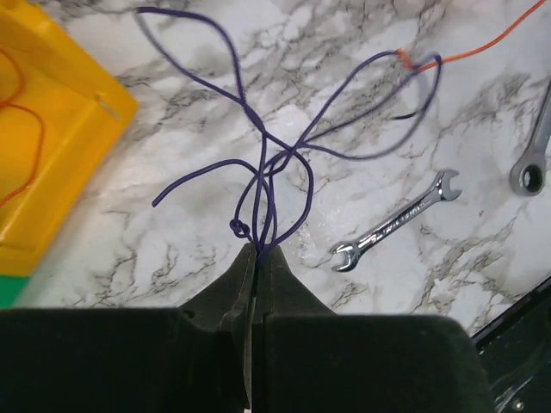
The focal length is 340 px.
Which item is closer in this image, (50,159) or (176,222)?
(50,159)

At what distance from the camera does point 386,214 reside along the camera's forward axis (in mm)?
297

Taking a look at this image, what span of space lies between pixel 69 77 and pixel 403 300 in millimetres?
304

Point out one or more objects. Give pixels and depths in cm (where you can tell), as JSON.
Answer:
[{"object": "thin purple wire", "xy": [267, 163]}, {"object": "loose orange strand", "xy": [42, 138]}, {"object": "yellow plastic bin", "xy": [60, 121], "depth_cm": 21.0}, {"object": "small silver open-ended spanner", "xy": [397, 222], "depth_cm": 29.8}]

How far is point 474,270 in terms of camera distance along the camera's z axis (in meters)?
0.330

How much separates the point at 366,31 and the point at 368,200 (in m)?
0.144

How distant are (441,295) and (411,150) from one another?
0.141 metres

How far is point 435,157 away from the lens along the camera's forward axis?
31.1cm

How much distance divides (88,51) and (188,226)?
134 millimetres

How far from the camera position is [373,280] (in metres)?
0.295

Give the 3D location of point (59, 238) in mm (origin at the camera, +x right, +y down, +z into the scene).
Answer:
(-144, 19, 220)

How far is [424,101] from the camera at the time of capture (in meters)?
0.305

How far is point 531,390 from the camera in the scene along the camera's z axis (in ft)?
1.166

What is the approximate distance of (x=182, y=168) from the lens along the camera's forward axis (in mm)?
242

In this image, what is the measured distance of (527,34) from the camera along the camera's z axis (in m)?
0.341

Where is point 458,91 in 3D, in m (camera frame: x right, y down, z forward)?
(0.171, -0.113, 0.316)

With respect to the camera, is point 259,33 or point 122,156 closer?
point 122,156

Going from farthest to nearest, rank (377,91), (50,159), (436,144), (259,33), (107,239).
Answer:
(436,144) > (377,91) > (259,33) > (107,239) > (50,159)
